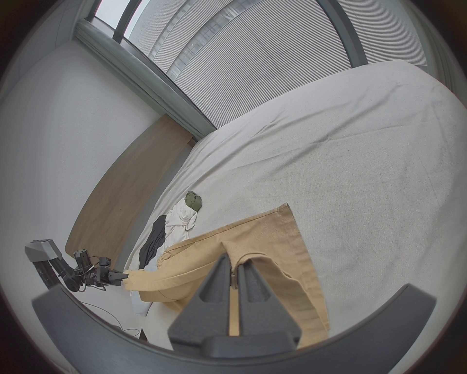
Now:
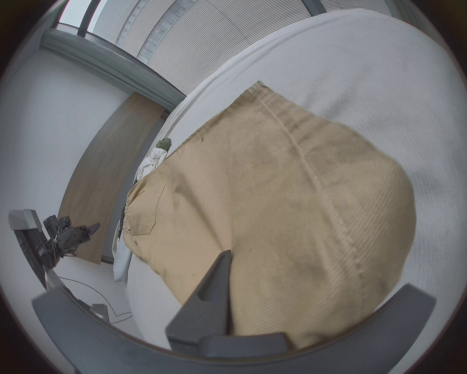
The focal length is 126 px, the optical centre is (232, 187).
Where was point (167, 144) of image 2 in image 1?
[198, 205]
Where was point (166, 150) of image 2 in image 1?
[196, 211]
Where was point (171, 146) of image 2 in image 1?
[202, 209]
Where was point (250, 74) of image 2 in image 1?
[296, 184]
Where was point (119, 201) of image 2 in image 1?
[137, 224]
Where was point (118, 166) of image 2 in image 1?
[141, 190]
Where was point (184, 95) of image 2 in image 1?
[213, 127]
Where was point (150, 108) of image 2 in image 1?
[179, 133]
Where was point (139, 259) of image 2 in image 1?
[167, 311]
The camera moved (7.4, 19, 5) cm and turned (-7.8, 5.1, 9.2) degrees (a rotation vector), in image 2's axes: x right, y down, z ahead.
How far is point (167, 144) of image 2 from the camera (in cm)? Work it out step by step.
Same point in image 1: (198, 205)
Lens distortion: too large to triangulate
Depth by eye ≈ 42.2 cm
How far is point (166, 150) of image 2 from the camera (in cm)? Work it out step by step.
Same point in image 1: (196, 211)
Lens distortion: too large to triangulate
Depth by eye ≈ 42.5 cm
